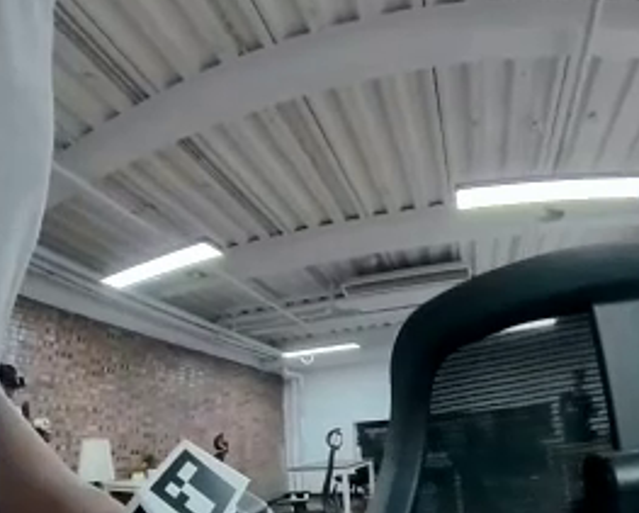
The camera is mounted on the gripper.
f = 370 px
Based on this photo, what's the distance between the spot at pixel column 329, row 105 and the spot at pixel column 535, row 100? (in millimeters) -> Estimated: 1194 millimeters.
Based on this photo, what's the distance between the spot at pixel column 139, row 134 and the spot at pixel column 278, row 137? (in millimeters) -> Estimated: 811 millimeters.
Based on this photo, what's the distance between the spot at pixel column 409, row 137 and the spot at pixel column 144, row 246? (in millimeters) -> Estimated: 2565 millimeters.
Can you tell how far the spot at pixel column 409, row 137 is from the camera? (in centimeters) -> 237.9 centimeters from the camera.
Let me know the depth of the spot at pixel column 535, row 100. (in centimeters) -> Approximately 195.9 centimeters.
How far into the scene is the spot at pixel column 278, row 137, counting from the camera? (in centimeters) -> Its depth is about 247.0 centimeters.
